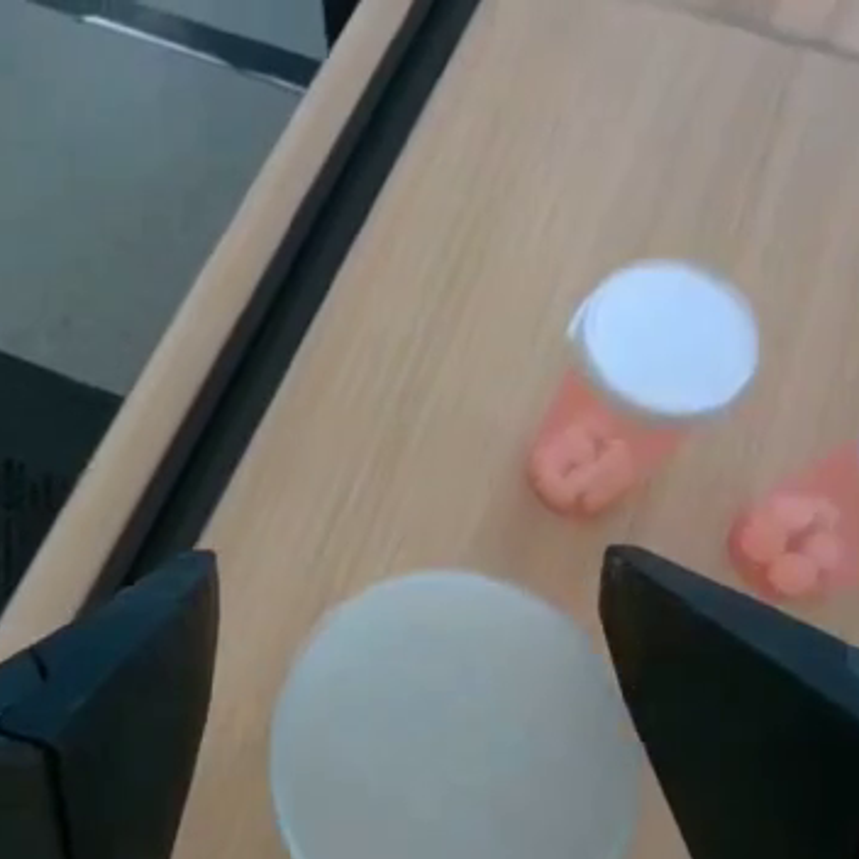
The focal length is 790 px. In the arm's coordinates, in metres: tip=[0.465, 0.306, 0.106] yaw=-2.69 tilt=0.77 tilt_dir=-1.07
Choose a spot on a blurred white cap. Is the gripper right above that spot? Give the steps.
Blurred white cap: at (450, 718)
Going straight down, the gripper lands at: (410, 584)
Error right in the image ≈ 0.004 m
Error up in the image ≈ -0.019 m
Image right, in the arm's axes = (cos(yaw), sin(yaw)) = (cos(-2.69), sin(-2.69)) = (-0.900, -0.436)
Image up, in the arm's axes = (-sin(yaw), cos(yaw)) = (0.436, -0.900)
Move = error right · image right + error up · image up = 0.004 · (-0.900, -0.436) + (-0.019) · (0.436, -0.900) = (-0.012, 0.015) m
Target = tip + move = (0.465, 0.306) + (-0.012, 0.015) = (0.453, 0.321) m
Distance to move = √((-0.012)² + 0.015²) = 0.019 m
Lined up (within 0.02 m)? 0.019 < 0.02, so yes
